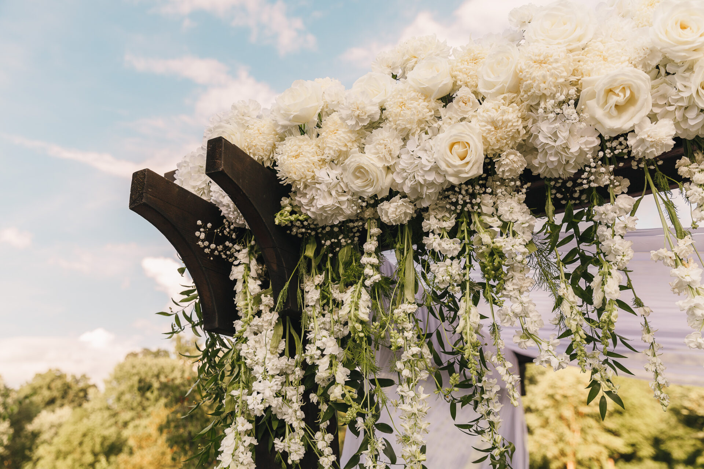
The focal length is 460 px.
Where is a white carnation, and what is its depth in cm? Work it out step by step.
Location: (410, 110)
Edges: (387, 103), (436, 118)
Size in the image = √((436 - 387)² + (118 - 103)²) = 51 px
Real size ≈ 7.5 cm
Distance from the camera = focal length · real size / size in the image = 460 · 7.5 / 51 = 67.6 cm
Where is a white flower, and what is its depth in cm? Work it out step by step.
Location: (616, 100)
Edges: (587, 114), (650, 84)
Size in the image = √((650 - 587)² + (114 - 84)²) = 70 px
Real size ≈ 8.4 cm
Distance from the camera = focal length · real size / size in the image = 460 · 8.4 / 70 = 55.2 cm
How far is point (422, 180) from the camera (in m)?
0.629
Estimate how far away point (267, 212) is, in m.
0.728
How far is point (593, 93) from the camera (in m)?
0.571
